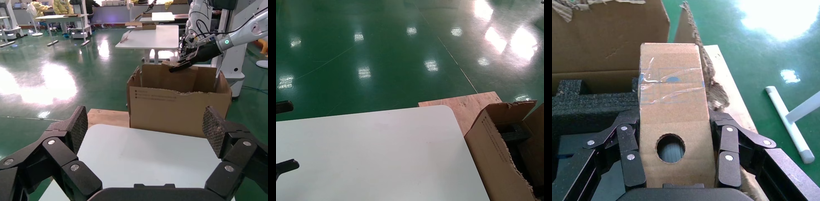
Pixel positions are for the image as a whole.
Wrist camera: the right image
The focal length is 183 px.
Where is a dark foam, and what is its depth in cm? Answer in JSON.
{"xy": [567, 109], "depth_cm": 31.7}
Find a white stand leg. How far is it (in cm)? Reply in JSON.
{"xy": [787, 123], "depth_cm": 120.7}
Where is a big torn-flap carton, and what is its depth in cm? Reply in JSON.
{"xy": [588, 37], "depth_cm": 28.7}
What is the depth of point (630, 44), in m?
0.309
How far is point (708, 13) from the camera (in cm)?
168.6
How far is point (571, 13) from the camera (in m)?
0.253
